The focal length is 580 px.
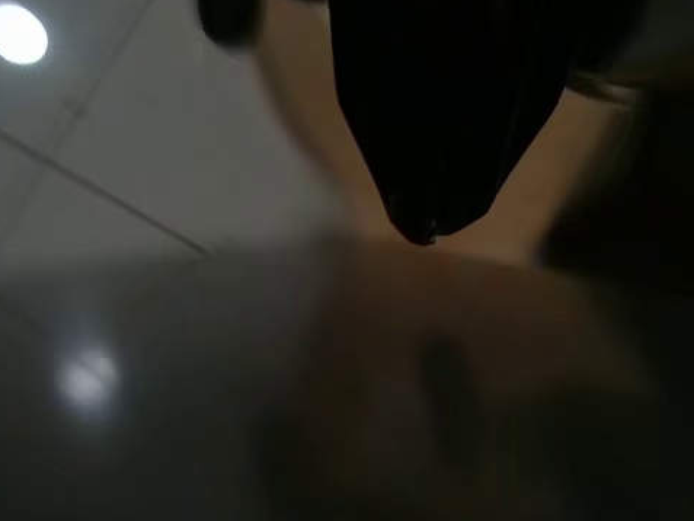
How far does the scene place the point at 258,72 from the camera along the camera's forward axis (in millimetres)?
653

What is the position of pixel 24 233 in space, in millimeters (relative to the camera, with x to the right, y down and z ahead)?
(-320, -26, 593)

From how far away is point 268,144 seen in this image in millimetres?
674

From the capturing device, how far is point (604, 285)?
839mm

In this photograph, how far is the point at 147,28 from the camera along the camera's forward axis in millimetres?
607

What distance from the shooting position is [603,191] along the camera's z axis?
2.812ft

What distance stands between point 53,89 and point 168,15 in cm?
13.5

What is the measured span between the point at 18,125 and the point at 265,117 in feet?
0.794

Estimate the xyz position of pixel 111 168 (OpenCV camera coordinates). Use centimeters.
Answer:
(-24.0, -9.4, 61.3)

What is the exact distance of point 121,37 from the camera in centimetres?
60.0

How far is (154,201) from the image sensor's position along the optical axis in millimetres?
632

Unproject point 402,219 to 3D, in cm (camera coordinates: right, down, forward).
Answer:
(0.9, -0.6, 9.0)

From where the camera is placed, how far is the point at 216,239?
66.3cm

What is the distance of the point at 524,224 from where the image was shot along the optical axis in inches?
32.66

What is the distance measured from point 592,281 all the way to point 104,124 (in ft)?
2.209
